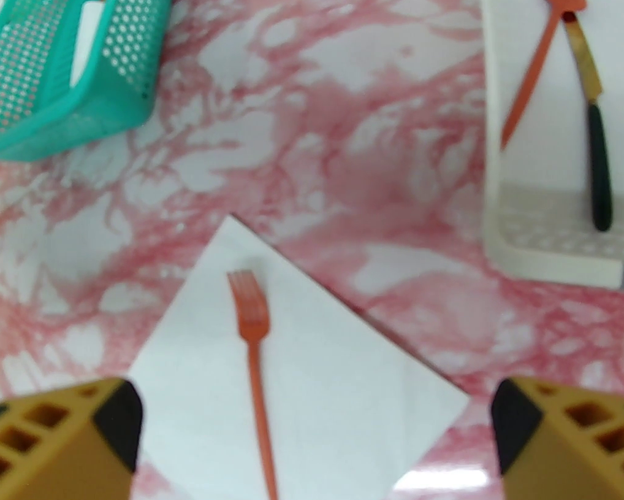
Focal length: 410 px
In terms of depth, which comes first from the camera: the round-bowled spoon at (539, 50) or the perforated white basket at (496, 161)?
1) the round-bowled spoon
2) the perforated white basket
2
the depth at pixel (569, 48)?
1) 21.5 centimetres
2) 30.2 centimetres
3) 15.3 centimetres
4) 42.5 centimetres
1
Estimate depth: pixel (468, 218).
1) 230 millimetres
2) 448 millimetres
1
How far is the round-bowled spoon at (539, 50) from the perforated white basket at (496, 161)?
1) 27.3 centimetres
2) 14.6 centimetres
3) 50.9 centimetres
2
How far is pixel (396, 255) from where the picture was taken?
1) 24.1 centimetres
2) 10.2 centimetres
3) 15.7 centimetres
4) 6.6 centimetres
1
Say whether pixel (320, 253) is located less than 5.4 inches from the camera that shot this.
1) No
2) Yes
1
